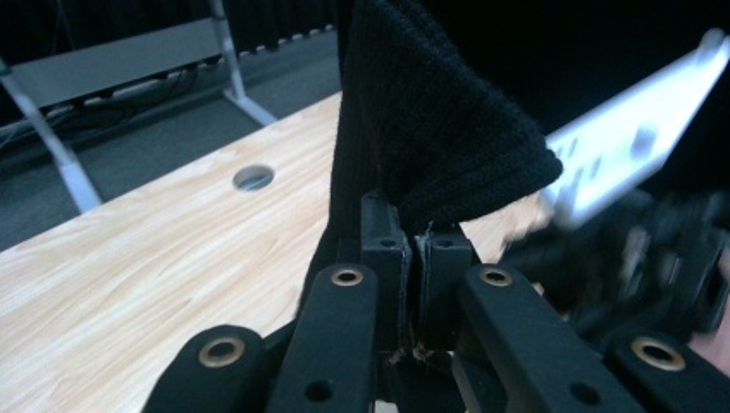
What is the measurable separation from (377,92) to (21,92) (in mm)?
1649

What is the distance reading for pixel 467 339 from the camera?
74mm

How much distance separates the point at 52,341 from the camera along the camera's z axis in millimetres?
308

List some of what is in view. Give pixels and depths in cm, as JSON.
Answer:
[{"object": "black knitted sock", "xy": [431, 121], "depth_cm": 9.1}]

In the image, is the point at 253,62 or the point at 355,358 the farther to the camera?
the point at 253,62

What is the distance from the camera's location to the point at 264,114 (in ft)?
6.074

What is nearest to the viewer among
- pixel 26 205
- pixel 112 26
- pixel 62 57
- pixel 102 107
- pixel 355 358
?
pixel 355 358

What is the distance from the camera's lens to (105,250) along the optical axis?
378mm

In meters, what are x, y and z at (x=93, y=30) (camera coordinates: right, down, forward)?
(-1.109, -0.723, 1.514)

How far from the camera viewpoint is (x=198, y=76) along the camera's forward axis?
7.207 ft

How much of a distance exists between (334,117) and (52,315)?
40.3 centimetres

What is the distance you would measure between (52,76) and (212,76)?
3.293 ft

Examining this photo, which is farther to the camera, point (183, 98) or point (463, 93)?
point (183, 98)

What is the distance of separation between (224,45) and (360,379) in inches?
70.82

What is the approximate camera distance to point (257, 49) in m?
2.280

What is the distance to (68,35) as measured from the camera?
1.470m

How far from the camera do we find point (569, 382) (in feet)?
0.163

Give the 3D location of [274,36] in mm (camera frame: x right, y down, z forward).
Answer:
(-555, -1041, 2278)
